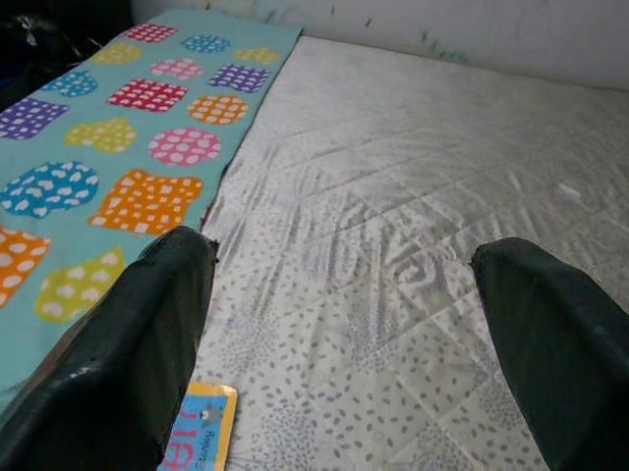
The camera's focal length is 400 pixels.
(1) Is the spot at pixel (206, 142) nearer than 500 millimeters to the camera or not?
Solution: nope
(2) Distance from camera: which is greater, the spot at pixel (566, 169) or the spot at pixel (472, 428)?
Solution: the spot at pixel (566, 169)
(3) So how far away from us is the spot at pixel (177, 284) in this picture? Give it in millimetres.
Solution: 74 millimeters
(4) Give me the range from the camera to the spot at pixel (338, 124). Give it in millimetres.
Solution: 857 millimeters
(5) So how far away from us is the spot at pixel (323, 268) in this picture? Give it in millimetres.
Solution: 549 millimeters
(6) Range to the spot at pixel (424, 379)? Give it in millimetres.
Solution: 444 millimeters
